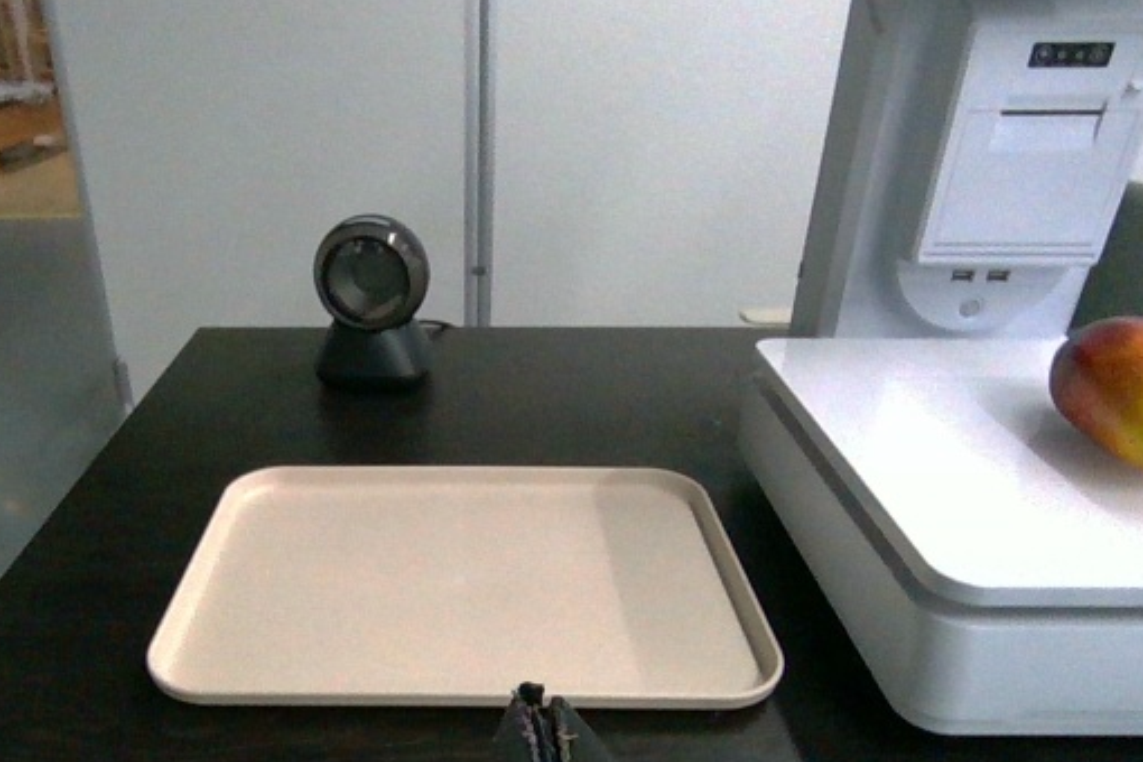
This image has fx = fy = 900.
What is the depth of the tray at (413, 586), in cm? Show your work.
Physical span ≈ 30.4 cm
Edge pixels: (181, 584), (750, 589)
Span in the image = √((750 − 181)² + (589 − 584)²) = 569 px
Depth = focal length × physical span / span in the image = 900 × 30.4 / 569 = 48.1 cm
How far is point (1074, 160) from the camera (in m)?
0.563
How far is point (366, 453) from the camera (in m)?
0.644
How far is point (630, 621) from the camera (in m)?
0.466
